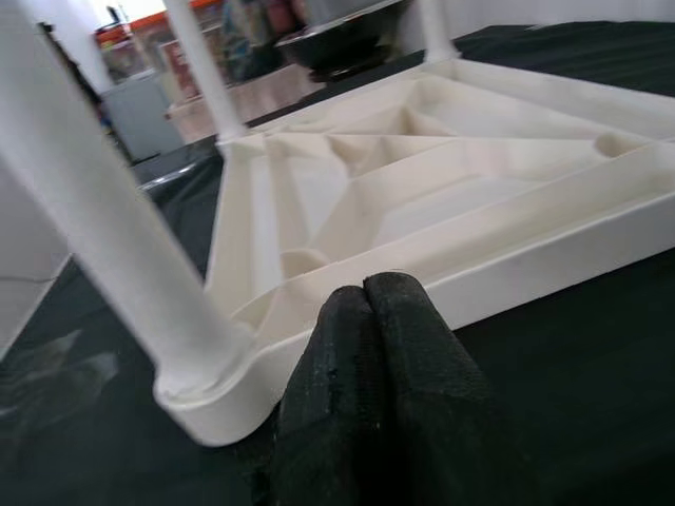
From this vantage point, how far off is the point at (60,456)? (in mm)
approx. 229 mm
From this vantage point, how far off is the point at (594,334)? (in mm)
approx. 185 mm
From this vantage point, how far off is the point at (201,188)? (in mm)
approx. 514 mm
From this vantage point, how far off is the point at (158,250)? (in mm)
approx. 168 mm
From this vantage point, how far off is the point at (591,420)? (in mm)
approx. 160 mm
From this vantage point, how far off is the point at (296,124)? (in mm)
approx. 475 mm
